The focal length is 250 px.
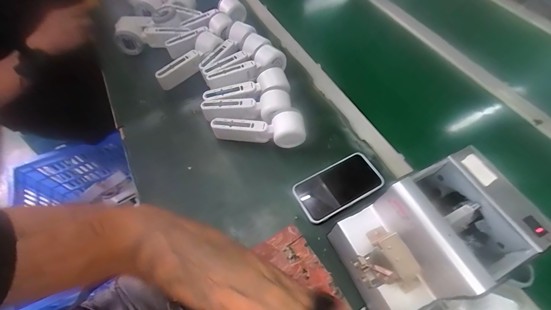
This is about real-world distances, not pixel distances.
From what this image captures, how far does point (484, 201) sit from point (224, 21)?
23.08 inches

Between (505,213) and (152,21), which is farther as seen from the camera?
(152,21)

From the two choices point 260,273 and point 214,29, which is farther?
point 214,29

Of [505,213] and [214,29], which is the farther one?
[214,29]

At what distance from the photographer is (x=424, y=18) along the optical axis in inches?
39.28

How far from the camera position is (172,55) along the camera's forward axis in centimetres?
59.2

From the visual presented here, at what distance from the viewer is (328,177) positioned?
1.438 ft

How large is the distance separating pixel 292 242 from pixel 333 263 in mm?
80

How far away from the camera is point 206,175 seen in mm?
449

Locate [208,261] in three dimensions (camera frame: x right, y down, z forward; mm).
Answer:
(-63, 100, 239)

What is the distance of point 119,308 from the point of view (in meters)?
0.432

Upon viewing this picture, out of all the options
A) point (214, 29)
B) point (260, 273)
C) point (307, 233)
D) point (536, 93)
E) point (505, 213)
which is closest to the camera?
point (260, 273)

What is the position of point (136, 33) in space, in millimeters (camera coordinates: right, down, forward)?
(-323, -281, 588)

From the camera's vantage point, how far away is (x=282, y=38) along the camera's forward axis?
617 millimetres

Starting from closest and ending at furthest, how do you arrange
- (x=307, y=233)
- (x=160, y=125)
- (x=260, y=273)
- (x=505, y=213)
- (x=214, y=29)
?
(x=260, y=273), (x=505, y=213), (x=307, y=233), (x=160, y=125), (x=214, y=29)

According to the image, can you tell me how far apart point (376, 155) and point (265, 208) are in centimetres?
22.8

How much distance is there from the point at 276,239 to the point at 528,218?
28.2cm

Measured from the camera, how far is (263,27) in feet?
2.238

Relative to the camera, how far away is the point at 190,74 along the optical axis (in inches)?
22.31

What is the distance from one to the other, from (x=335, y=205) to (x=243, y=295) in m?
0.232

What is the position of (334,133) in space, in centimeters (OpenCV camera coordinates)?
(11.2, -4.2, 48.7)

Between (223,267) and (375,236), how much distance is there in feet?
0.620

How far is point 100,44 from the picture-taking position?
56.4cm
